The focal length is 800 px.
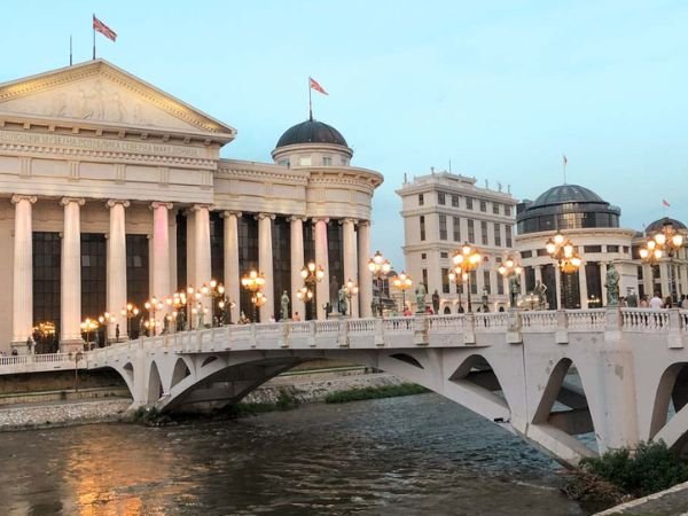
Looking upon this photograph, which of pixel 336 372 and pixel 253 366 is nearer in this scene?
pixel 253 366

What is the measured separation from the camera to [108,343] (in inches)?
2794

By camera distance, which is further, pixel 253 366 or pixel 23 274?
pixel 23 274

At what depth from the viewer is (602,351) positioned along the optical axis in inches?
938

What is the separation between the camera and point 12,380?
60614 mm

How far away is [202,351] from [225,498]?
16.4 metres

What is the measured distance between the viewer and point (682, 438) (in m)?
22.0

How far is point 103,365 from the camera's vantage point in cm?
6191

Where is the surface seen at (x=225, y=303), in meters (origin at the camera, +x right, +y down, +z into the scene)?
(-8.48, 3.25, 58.34)

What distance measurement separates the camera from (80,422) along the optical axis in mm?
54545

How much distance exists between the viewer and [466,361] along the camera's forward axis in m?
29.8

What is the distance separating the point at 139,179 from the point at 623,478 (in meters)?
59.7

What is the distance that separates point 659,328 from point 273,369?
31.4m

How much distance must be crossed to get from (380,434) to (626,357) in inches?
875

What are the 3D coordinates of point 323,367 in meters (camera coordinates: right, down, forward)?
(-1.69, 9.34, 68.80)

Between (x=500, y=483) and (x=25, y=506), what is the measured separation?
17.1 m

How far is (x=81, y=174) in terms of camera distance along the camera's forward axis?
2828 inches

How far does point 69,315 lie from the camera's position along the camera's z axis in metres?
69.8

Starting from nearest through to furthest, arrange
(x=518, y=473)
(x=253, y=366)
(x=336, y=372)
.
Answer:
(x=518, y=473) → (x=253, y=366) → (x=336, y=372)

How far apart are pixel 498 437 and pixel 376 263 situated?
35.0 ft

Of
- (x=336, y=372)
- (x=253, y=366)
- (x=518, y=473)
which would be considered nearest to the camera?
(x=518, y=473)

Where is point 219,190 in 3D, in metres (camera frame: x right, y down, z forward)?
(-12.30, -6.65, 80.75)

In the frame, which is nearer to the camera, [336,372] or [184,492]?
[184,492]
